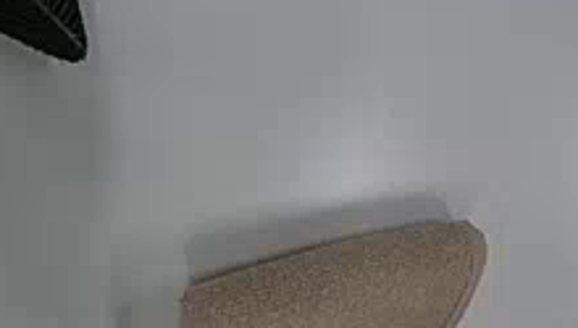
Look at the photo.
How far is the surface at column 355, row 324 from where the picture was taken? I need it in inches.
about 11.6 inches

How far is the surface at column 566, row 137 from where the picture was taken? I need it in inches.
about 13.9 inches

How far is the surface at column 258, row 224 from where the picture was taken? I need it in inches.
about 10.4 inches

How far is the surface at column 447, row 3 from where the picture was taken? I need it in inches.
about 10.4 inches

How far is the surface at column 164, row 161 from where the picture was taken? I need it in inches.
about 8.9 inches

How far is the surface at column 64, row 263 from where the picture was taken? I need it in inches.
about 8.8 inches

